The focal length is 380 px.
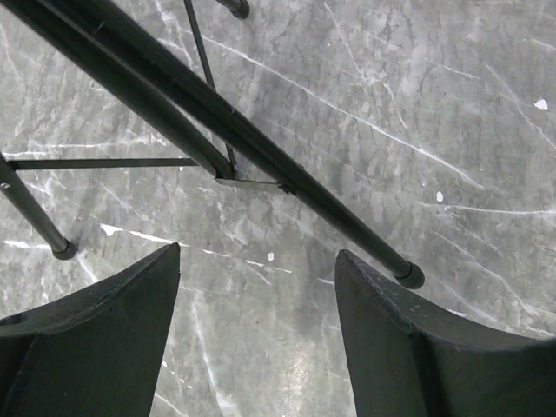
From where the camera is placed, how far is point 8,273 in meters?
0.371

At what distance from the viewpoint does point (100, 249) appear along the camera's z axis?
0.354m

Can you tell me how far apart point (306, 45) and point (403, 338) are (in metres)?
0.332

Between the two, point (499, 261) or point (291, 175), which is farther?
point (499, 261)

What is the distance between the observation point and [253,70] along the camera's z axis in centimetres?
36.1

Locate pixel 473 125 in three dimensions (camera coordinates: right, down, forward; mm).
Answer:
(157, -67, 302)

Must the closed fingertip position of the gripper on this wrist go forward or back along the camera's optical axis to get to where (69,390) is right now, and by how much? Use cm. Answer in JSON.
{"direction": "back", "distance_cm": 8.2}

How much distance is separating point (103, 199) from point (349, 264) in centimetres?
31.2

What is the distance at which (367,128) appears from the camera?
0.322m

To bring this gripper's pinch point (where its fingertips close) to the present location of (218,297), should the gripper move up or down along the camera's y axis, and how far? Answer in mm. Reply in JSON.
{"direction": "down", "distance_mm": 57}

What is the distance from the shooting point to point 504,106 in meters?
0.300

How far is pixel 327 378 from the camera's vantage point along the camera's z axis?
283mm

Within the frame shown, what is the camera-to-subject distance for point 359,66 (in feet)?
1.105

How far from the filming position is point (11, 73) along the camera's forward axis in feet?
1.429

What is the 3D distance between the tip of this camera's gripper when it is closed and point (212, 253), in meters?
0.186

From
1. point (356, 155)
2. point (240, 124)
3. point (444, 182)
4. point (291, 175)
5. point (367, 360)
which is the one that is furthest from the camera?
point (356, 155)

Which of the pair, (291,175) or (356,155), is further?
(356,155)

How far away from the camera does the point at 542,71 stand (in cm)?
30.0

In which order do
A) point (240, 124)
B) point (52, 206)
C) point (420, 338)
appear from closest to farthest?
point (420, 338) < point (240, 124) < point (52, 206)

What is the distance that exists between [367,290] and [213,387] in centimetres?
24.6

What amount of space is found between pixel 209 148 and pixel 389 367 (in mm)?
222

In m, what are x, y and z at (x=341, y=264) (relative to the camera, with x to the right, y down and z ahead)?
(0.023, 0.021, 0.139)

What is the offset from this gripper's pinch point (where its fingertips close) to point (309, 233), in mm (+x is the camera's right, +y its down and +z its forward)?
(35, 2, 163)

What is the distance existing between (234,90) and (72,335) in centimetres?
32.3

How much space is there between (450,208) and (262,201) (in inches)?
5.96

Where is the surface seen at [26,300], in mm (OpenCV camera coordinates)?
(-246, 90, 359)

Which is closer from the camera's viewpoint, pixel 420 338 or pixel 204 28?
pixel 420 338
